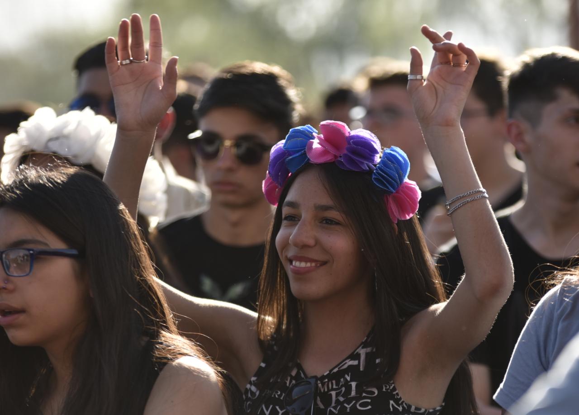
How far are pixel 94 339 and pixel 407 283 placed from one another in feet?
4.11

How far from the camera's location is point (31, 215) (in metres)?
5.87

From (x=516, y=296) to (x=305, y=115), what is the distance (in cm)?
494

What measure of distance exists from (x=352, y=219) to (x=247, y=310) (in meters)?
0.84

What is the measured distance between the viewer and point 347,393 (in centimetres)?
602

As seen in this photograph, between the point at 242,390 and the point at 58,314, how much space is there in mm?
1146

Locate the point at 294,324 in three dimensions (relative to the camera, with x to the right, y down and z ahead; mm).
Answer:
(17, 431, 6703)

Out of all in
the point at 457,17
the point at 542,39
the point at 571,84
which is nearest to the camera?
the point at 571,84

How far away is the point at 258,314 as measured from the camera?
688 centimetres

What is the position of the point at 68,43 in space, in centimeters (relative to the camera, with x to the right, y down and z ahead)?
(-720, -534, 5953)

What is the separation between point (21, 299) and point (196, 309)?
54.6 inches

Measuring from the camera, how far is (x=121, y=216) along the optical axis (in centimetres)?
606

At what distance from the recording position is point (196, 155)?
1046 cm

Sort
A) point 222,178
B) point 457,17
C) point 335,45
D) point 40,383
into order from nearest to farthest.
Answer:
point 40,383 → point 222,178 → point 457,17 → point 335,45

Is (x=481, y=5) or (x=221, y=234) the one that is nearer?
(x=221, y=234)

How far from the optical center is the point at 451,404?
20.5 feet

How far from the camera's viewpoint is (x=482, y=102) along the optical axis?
10.9 m

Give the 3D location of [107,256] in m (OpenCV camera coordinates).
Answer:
(-0.58, 0.16, 5.83)

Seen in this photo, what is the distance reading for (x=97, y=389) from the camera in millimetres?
5547

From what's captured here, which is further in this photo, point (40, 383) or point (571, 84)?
point (571, 84)

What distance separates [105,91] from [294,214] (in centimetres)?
473

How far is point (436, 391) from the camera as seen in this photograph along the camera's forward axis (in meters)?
6.03

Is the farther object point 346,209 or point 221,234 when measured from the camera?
point 221,234
